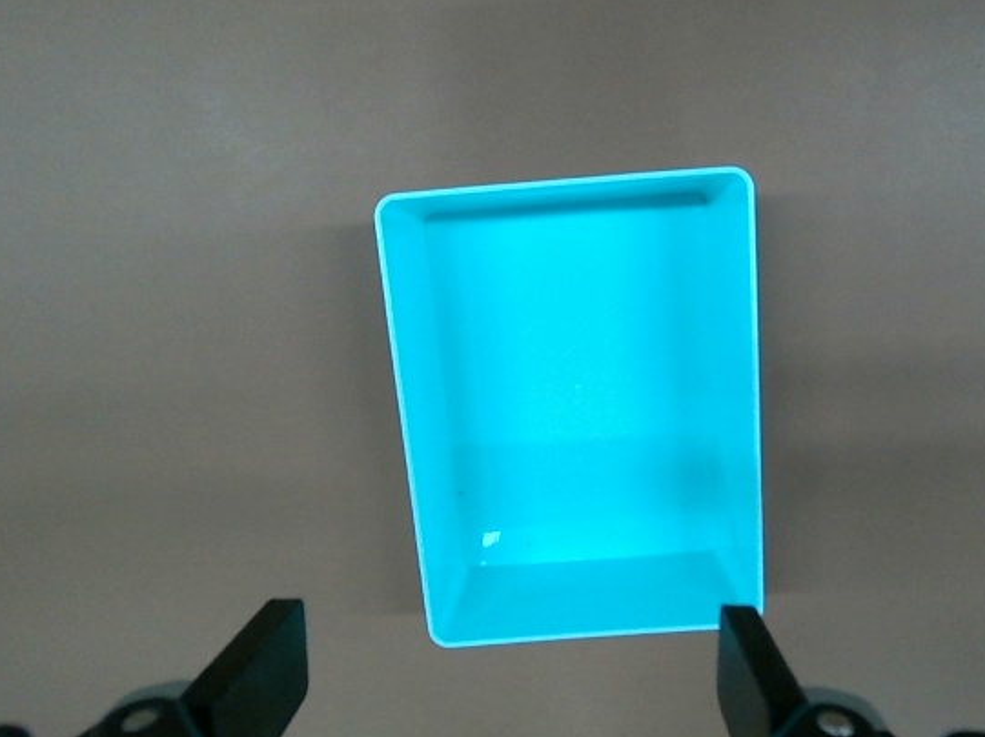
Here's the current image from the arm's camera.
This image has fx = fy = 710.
### Along the gripper's axis, how far is the turquoise bin near column 570, row 315 ahead of the jaws (millimeters)?
395mm

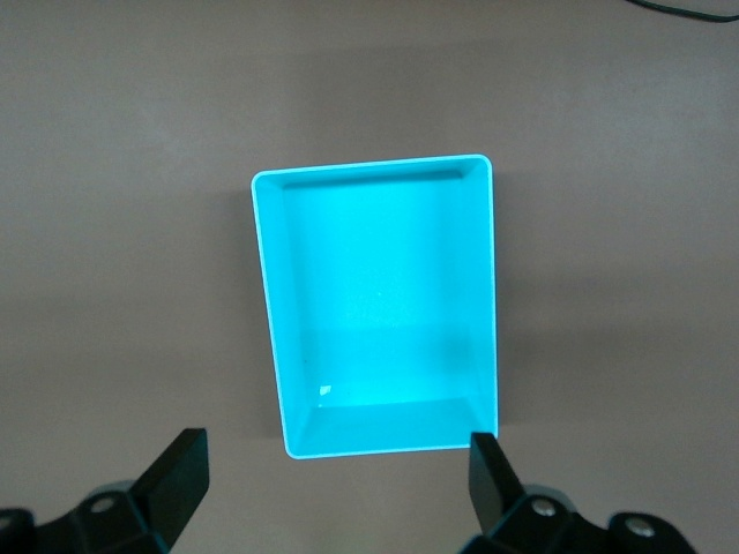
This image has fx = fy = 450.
### Along the gripper's axis, how far is the turquoise bin near column 375, row 248 ahead of the jaws (millimeters)?
395mm

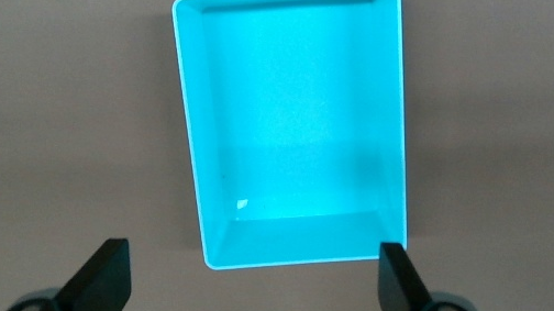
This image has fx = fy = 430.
### Along the gripper's axis, how far is the turquoise bin near column 291, row 71 ahead of the jaws (millimeters)?
396mm

